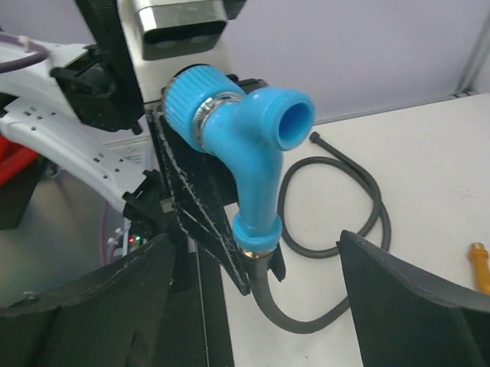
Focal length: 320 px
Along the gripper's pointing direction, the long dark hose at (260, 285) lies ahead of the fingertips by 0.011 m.
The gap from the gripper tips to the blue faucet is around 0.053 m.
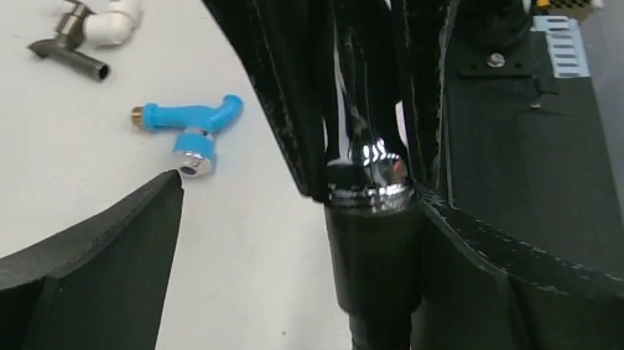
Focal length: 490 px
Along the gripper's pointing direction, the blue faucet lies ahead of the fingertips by 0.213 m.
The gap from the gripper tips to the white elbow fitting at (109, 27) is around 0.440 m.
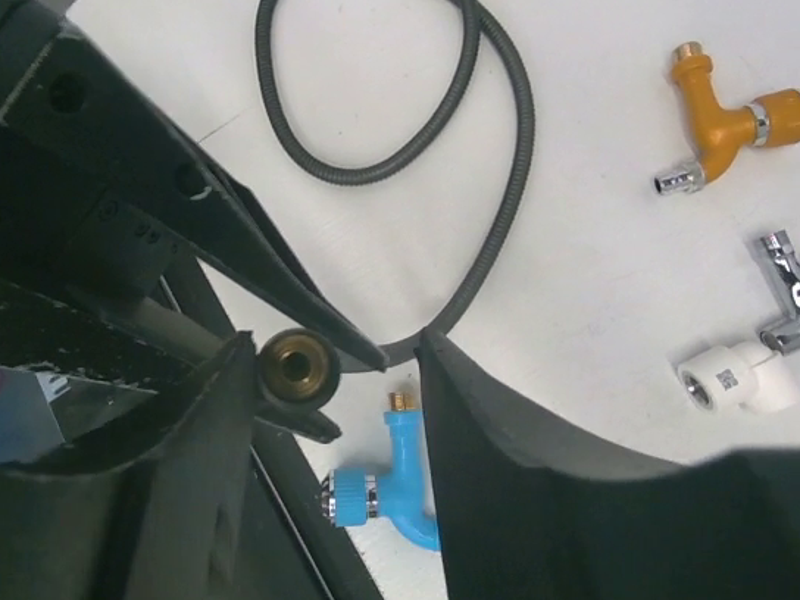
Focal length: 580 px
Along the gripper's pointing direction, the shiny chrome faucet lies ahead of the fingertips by 0.162 m.
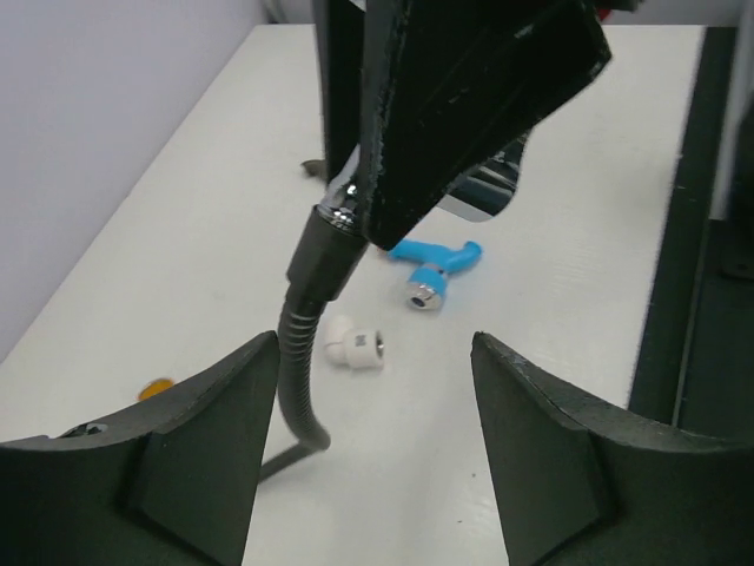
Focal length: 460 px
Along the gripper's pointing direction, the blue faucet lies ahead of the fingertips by 0.233 m.
